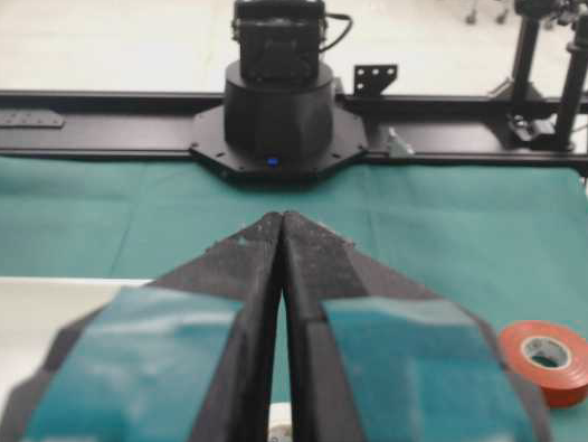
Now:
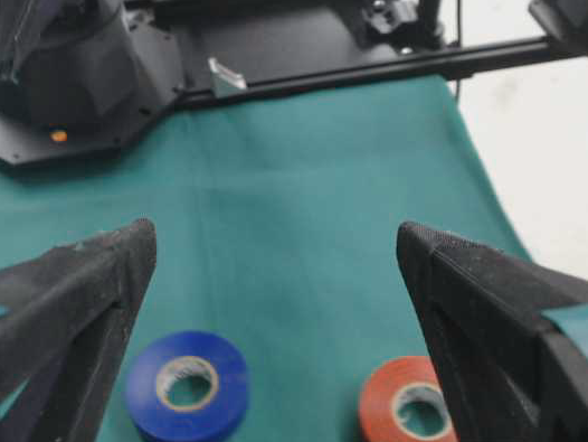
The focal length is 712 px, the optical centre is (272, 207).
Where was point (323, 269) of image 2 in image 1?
[468, 269]
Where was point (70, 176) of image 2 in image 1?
[275, 191]
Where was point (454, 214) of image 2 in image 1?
[577, 253]
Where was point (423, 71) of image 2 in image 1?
[556, 163]
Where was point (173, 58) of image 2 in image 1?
[359, 129]
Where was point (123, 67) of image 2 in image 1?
[326, 122]
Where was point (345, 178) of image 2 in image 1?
[489, 220]
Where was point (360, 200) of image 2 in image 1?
[500, 234]
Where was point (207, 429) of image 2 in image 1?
hidden
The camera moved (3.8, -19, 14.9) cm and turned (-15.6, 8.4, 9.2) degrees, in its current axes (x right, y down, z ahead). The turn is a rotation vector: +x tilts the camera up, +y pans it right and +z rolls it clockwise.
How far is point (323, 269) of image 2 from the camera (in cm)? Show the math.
In image 1: (468, 269)
Lens distortion: small
Without the rotation = (468, 269) rotated by (15.6, -8.4, -9.2) degrees = (353, 51)
Disparity in y = 51 - 269 = -218 px
Pixels from centre = 51 - 207 = -156 px
Depth = (focal length * move down - pixels from centre * move ahead) / disparity = (712 * (-19) - (-156) * 14.9) / (-218) = (-13528 - (-2324.4)) / (-218) = -11203.6 / (-218) = 51.4 cm
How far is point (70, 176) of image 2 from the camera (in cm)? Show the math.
In image 1: (275, 191)
Lens distortion: small
Without the rotation = (275, 191) rotated by (15.6, -8.4, -9.2) degrees = (148, -1)
Disparity in y = -1 - 176 = -177 px
Pixels from centre = -1 - 207 = -208 px
Depth = (focal length * move down - pixels from centre * move ahead) / disparity = (712 * (-19) - (-208) * 14.9) / (-177) = (-13528 - (-3099.2)) / (-177) = -10428.8 / (-177) = 58.9 cm
